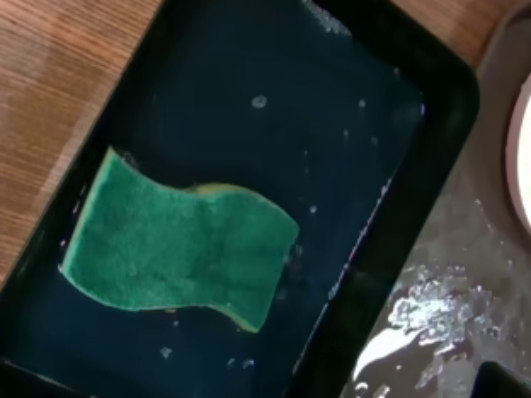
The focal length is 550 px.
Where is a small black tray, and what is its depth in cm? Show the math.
Pixel: (293, 96)
Opposite edges: (93, 132), (385, 296)
Apparent size = √((385 − 93)² + (296 − 132)²) = 335 px
Real size ≈ 19.0 cm
Depth = focal length × real size ÷ apparent size = 550 × 19.0 ÷ 335 = 31.2 cm
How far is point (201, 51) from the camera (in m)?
0.301
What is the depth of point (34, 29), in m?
0.277
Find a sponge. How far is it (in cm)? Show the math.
Pixel: (172, 249)
Opposite edges: (81, 219), (278, 277)
Apparent size = √((278 − 81)² + (277 − 219)²) = 205 px
Real size ≈ 10.7 cm
Depth = focal length × real size ÷ apparent size = 550 × 10.7 ÷ 205 = 28.7 cm
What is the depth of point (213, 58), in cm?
30.4
